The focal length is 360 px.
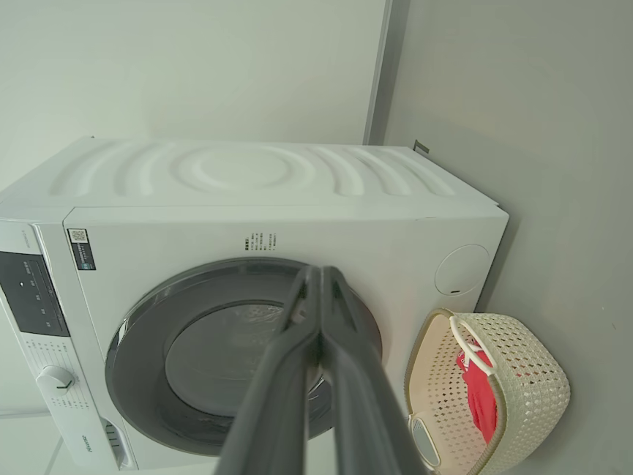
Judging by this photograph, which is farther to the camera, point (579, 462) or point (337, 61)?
point (337, 61)

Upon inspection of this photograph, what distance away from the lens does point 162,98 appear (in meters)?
0.955

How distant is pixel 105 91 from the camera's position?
36.32 inches

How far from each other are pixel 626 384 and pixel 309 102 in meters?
0.911

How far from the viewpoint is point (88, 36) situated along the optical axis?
86.9 cm

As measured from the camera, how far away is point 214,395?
0.650 m

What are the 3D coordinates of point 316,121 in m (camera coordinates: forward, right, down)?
(1.055, -0.001, -0.325)

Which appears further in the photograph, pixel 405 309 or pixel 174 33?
pixel 174 33

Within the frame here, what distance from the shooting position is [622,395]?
420 millimetres

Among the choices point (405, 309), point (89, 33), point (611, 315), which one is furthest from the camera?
point (89, 33)

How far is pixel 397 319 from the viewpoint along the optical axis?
613mm

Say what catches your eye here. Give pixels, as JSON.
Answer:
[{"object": "machine", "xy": [249, 179]}]

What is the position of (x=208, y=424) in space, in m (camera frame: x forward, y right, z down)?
(0.655, -0.210, 0.362)

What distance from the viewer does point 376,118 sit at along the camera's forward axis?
1102mm

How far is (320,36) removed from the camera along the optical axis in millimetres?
962

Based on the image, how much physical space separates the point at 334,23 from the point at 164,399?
949mm

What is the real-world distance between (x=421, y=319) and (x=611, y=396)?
0.275 metres

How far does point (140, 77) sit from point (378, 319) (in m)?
0.835
